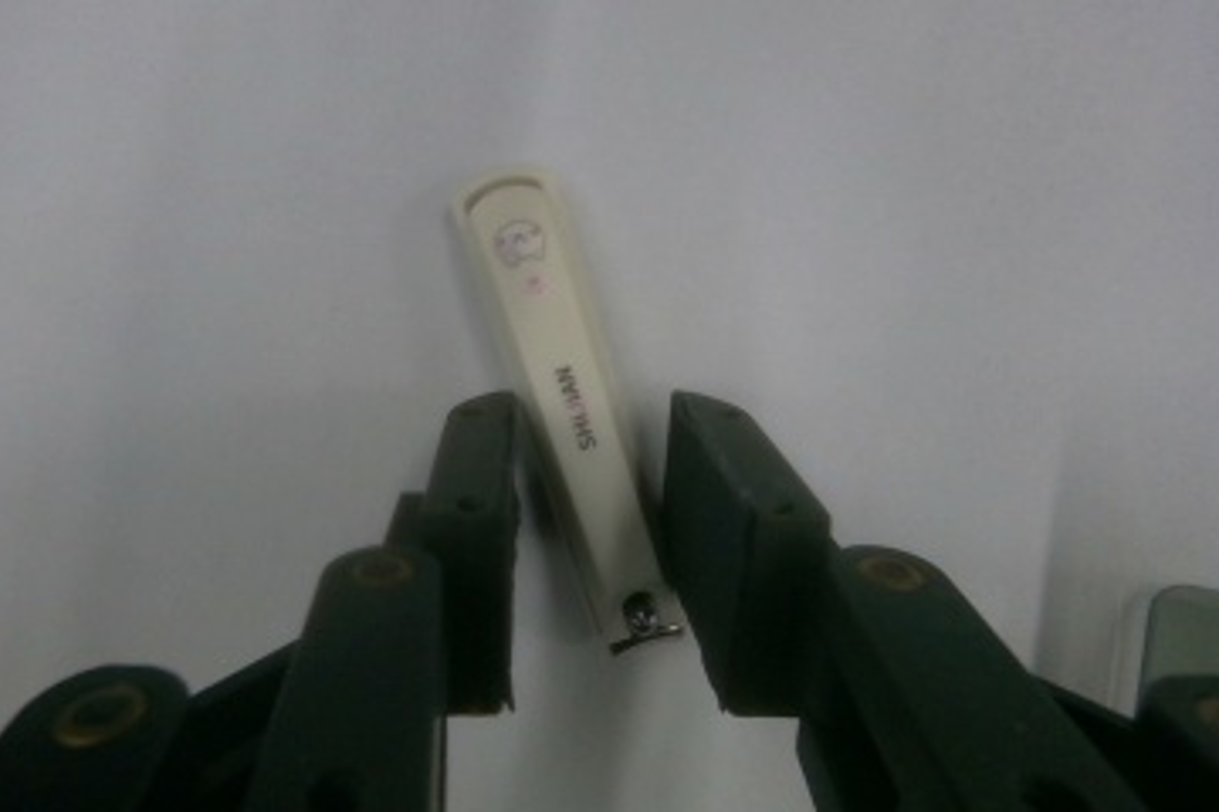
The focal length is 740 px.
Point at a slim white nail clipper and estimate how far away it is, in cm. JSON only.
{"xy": [512, 221], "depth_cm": 10.9}
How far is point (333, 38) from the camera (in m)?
0.116
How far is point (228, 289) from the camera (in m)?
0.115
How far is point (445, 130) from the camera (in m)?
0.116
